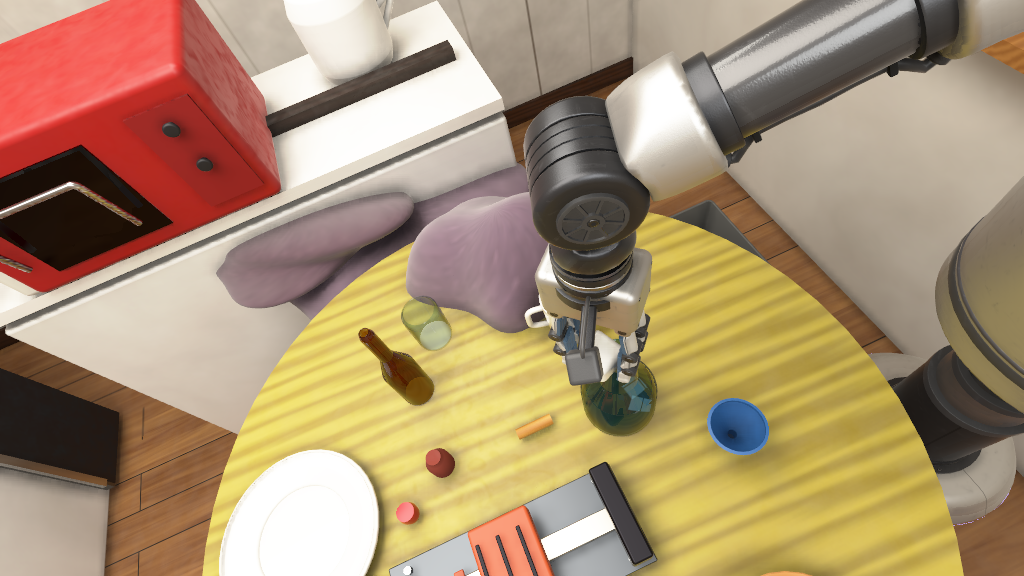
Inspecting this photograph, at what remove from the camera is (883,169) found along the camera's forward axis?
1.285m

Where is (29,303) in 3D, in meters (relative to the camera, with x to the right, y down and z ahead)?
(-0.970, 0.031, 1.014)

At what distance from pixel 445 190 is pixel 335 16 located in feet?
1.380

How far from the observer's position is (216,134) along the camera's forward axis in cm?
88.4

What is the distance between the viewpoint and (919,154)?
1.174 meters

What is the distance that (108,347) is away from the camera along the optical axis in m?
1.180

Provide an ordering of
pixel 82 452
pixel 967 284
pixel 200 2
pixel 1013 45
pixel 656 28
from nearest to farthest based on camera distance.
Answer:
pixel 967 284 < pixel 1013 45 < pixel 200 2 < pixel 82 452 < pixel 656 28

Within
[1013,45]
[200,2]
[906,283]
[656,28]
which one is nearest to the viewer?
[1013,45]

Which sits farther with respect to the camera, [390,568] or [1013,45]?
[1013,45]

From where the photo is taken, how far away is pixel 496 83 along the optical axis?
83.96 inches

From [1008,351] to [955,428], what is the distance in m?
0.349

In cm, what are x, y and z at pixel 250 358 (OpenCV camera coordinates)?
(-72.9, 19.6, 140.6)

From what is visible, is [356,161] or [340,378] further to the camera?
[356,161]

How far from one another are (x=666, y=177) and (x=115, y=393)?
237.5 centimetres

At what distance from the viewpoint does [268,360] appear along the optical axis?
1.443 m

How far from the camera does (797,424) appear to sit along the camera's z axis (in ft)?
2.461

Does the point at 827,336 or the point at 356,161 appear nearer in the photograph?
the point at 827,336

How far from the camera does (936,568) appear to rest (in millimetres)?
634

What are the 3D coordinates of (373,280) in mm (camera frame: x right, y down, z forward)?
(-286, -15, 1041)

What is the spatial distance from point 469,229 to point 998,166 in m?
1.080

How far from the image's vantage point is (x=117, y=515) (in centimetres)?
168.5

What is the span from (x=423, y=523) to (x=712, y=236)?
708 millimetres

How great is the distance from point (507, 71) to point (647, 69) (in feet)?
6.557
